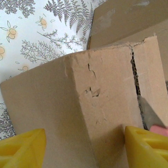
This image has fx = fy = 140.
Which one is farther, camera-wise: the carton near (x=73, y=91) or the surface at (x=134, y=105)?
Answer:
surface at (x=134, y=105)
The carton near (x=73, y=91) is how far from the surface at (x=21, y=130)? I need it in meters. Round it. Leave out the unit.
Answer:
0.13
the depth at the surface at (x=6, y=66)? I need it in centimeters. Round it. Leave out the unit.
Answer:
19
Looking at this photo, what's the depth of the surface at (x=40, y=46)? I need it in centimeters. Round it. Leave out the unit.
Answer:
24
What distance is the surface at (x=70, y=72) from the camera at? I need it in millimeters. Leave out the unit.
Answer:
70
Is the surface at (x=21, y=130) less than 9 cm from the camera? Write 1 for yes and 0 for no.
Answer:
0
